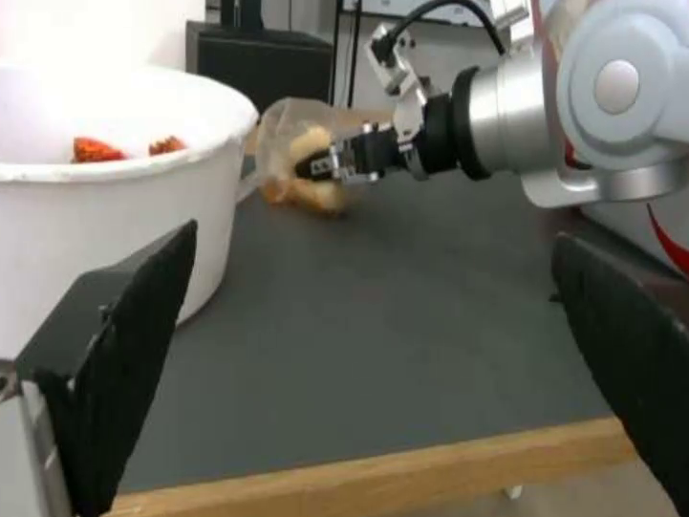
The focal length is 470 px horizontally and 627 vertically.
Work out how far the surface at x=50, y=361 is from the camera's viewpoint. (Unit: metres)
0.078 metres
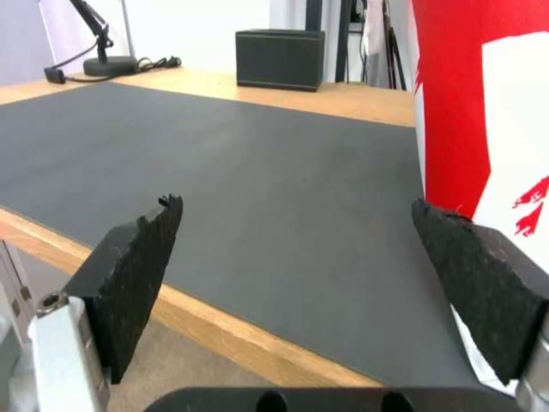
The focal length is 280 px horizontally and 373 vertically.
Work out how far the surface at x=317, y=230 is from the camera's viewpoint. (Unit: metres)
0.267 metres
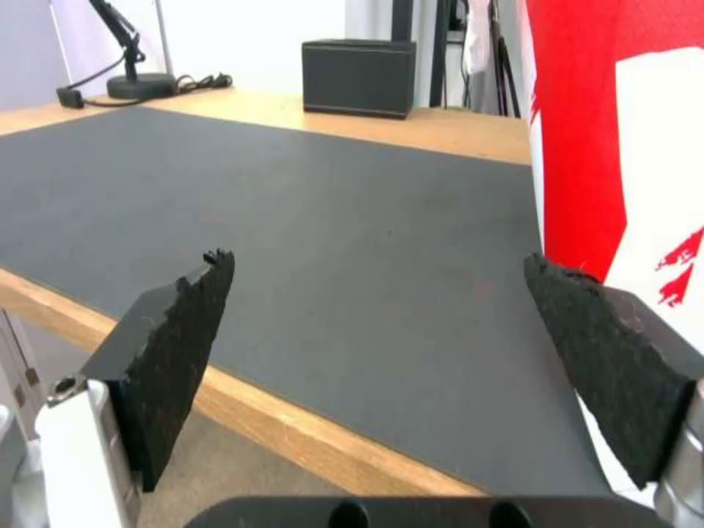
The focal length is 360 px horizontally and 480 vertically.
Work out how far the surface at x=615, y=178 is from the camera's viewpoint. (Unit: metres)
0.140 metres
